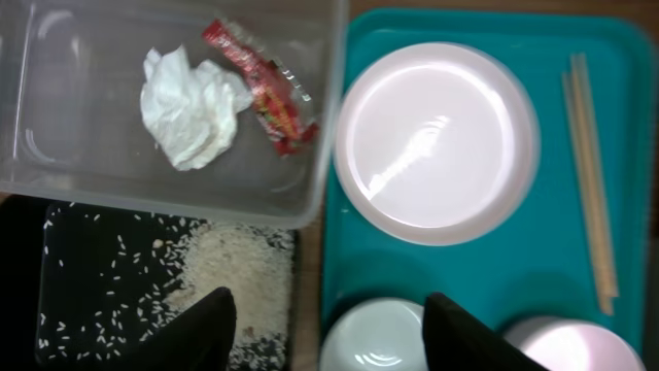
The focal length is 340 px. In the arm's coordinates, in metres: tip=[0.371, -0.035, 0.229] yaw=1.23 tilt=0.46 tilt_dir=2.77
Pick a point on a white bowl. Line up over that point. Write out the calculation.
White bowl: pixel (438, 144)
Where the gripper would land: (325, 222)
Offset right in the image: about 0.107 m
Offset up in the image: about 0.074 m
Image right, in the arm's axes = (cos(yaw), sin(yaw)) = (cos(1.23), sin(1.23)) = (0.334, 0.942)
Image up, in the arm's axes = (-sin(yaw), cos(yaw)) = (-0.942, 0.334)
Move = offset right * image right + offset up * image up = 0.107 * (0.334, 0.942) + 0.074 * (-0.942, 0.334) = (-0.034, 0.126) m
Goal = tip + move = (0.371, -0.035) + (-0.034, 0.126) = (0.337, 0.091) m
Length of the move = sqrt((-0.034)^2 + 0.126^2) = 0.131 m
Lined up to begin with (within 0.02 m)? 0.131 >= 0.02, so no
